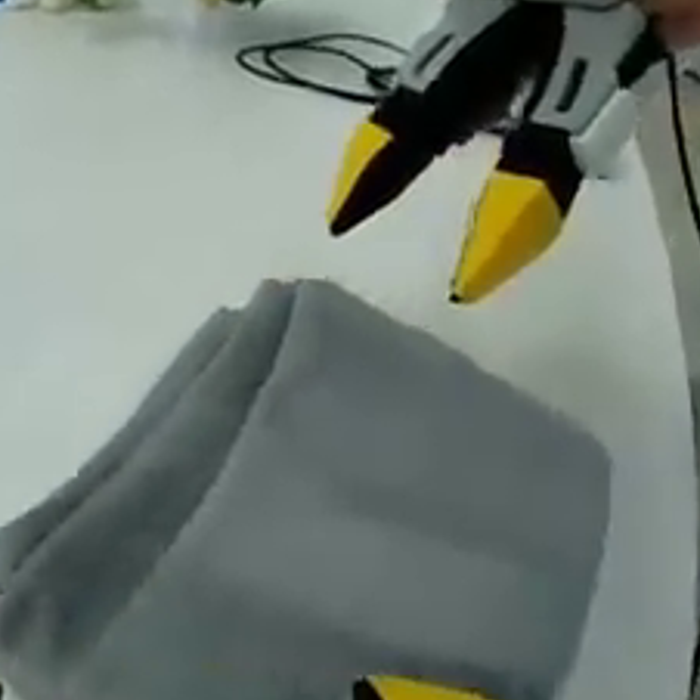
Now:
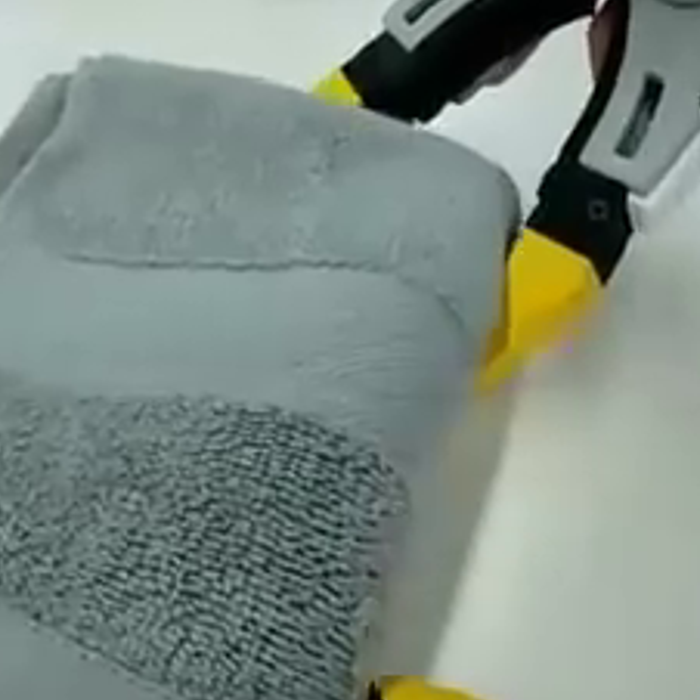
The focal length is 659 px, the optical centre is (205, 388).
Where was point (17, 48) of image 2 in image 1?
out of view
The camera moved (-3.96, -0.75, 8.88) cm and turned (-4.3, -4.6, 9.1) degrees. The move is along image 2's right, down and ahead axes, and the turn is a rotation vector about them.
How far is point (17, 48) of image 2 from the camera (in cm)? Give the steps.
Same point in image 1: out of view, so can't triangulate
Depth by eye ≈ 38.0 cm
